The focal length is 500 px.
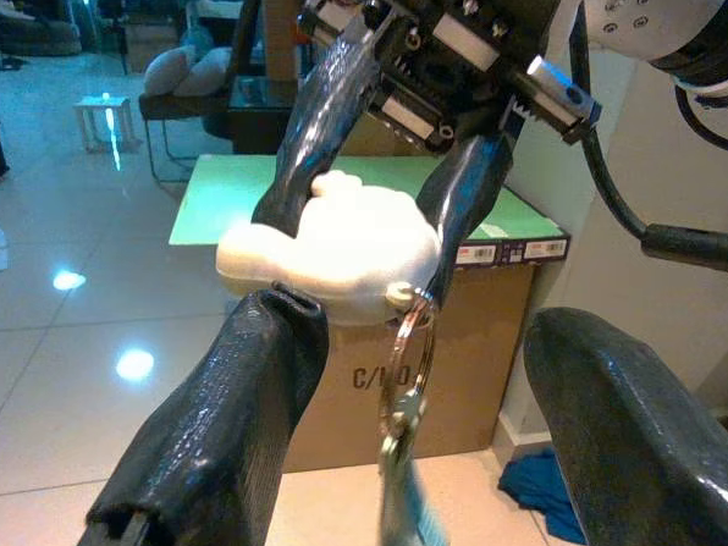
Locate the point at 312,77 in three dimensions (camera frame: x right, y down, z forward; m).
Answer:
(-0.015, -0.057, 0.144)

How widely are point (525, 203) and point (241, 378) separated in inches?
36.59

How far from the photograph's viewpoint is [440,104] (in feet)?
0.499

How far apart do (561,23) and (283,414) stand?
0.124 meters

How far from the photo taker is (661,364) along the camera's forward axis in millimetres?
72

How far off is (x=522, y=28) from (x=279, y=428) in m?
0.121

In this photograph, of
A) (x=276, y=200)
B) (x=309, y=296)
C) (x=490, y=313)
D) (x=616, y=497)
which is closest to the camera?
(x=616, y=497)

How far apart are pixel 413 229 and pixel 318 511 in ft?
3.079

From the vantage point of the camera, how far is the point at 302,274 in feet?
0.335

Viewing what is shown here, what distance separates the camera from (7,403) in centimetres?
107.2

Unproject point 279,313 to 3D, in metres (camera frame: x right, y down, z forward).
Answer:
(-0.014, 0.007, 0.085)

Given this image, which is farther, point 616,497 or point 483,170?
point 483,170

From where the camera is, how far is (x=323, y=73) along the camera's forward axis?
0.467ft

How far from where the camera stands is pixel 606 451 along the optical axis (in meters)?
0.070

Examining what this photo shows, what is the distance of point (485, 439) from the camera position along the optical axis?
100.0cm

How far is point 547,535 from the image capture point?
0.909 meters

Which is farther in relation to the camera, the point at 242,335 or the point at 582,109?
the point at 582,109
